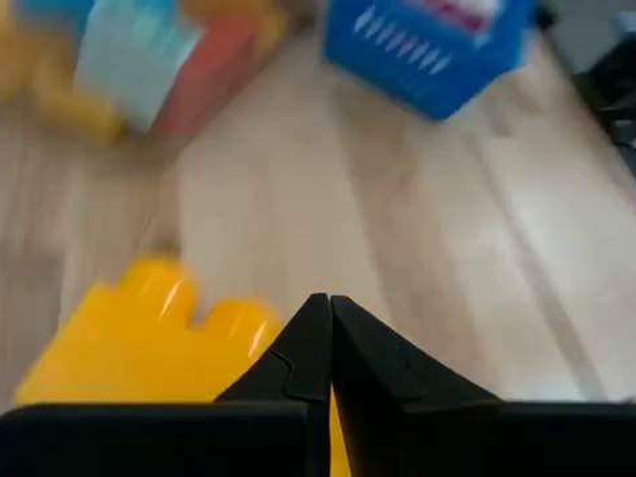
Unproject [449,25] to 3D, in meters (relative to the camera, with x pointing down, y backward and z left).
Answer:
(-0.111, -0.227, -0.068)

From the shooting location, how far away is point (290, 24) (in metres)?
0.263

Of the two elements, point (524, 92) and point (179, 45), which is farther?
point (524, 92)

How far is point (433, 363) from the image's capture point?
0.070 metres

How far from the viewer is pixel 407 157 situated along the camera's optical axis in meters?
0.251

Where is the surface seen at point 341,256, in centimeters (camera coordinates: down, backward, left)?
(0.8, -20.0, -1.0)

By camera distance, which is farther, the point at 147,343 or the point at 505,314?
the point at 505,314

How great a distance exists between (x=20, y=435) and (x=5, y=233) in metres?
0.150

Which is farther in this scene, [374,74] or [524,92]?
[524,92]

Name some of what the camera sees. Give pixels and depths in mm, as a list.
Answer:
- yellow brick [153, 358]: 125 mm

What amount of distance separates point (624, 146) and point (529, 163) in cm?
11.3

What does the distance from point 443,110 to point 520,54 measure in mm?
50

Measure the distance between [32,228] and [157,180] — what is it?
2.06 inches

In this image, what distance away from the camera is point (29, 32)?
0.165 meters

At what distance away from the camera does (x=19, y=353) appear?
13.4 centimetres

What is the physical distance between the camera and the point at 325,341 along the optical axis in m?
0.078

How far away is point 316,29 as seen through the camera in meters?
0.285

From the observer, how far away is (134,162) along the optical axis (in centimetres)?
18.6
